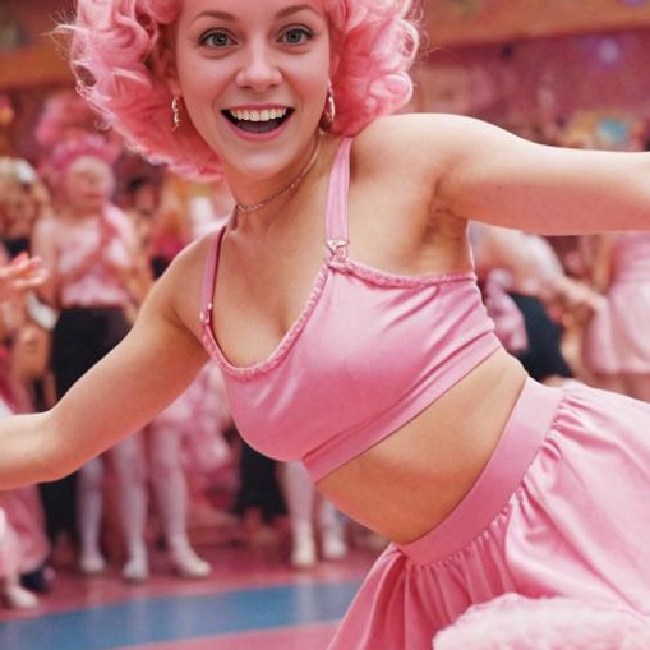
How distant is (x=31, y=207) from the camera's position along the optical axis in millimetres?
7146

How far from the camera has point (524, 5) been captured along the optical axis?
402 inches

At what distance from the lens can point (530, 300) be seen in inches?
229

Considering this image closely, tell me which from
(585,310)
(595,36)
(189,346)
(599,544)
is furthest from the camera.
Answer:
(595,36)

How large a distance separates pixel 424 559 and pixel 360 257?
0.34 meters

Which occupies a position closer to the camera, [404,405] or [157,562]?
[404,405]

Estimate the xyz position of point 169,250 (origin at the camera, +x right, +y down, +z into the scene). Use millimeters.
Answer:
(-762, -364, 7656)

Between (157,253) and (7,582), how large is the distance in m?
2.00

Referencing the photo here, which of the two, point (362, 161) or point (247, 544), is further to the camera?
point (247, 544)

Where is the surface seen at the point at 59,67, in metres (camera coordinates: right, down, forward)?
(-1.95, -1.89, 11.49)

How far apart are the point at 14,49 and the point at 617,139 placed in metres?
4.56

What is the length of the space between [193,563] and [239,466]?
86cm

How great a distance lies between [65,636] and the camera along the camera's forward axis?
18.4 feet

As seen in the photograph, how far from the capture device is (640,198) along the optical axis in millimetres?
1596

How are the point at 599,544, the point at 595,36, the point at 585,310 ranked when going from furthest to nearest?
the point at 595,36, the point at 585,310, the point at 599,544

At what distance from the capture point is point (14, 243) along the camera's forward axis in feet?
23.5

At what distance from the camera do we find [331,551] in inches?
276

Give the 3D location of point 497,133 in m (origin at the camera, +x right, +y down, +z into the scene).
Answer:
(0.19, -0.21, 1.72)

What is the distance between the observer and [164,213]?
7.86m

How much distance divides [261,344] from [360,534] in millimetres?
5692

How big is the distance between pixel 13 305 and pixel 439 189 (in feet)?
17.6

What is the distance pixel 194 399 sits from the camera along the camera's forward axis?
729cm
